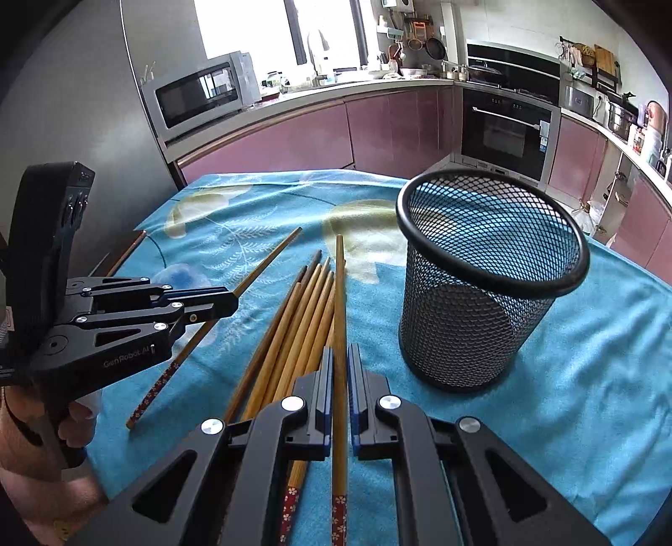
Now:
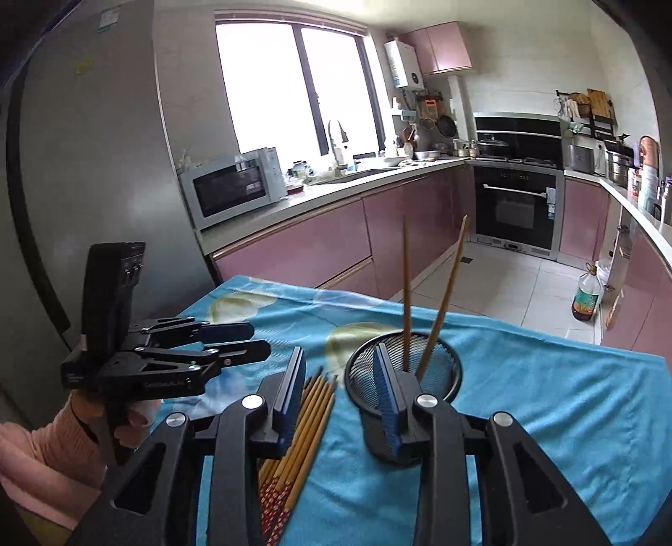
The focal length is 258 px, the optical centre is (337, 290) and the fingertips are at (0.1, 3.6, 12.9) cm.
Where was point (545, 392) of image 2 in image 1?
[604, 296]
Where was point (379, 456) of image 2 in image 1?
[424, 379]
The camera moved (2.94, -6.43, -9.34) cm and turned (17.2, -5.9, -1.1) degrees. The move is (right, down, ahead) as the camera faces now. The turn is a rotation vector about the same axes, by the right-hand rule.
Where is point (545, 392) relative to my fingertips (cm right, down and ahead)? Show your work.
Match in image 1: (604, 296)
Lens distortion: too large to triangulate
Depth by eye ≈ 20.3 cm
Right of the camera ≈ 23.5 cm
Down from the camera ≈ 11.5 cm
From the fingertips = (right, down, depth) - fingertips = (23.5, 11.5, 20.3) - (0.1, 3.6, 12.9) = (23.4, 7.9, 7.4) cm
Between the fingers? no
